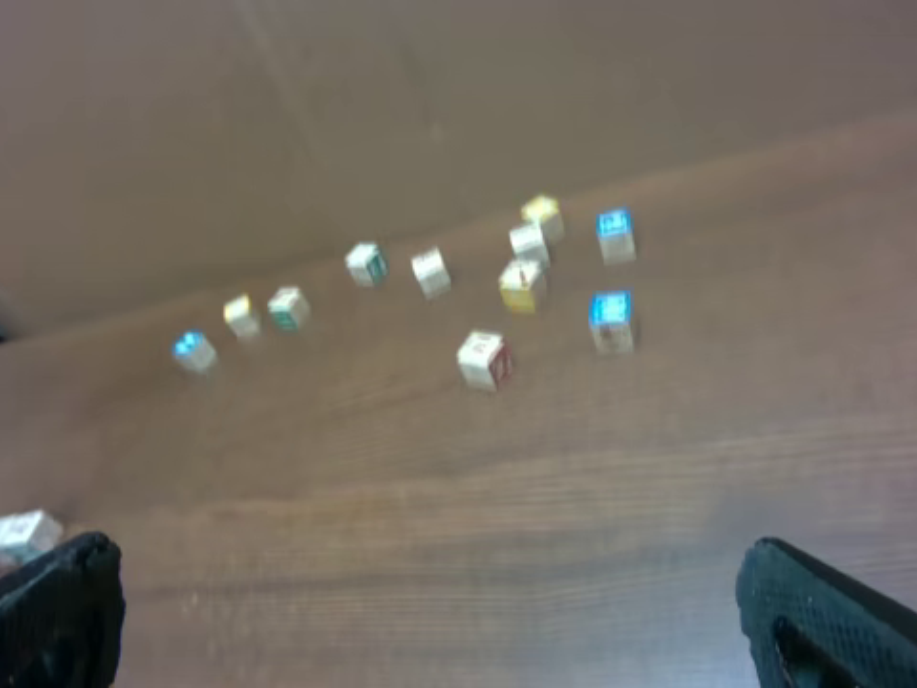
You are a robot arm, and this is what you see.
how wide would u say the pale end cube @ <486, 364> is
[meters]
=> I'd estimate 0.04 m.
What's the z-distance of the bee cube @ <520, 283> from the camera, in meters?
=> Its depth is about 0.55 m.
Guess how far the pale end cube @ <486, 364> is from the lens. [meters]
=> Roughly 0.49 m.
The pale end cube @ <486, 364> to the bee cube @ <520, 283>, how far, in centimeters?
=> About 10 cm.
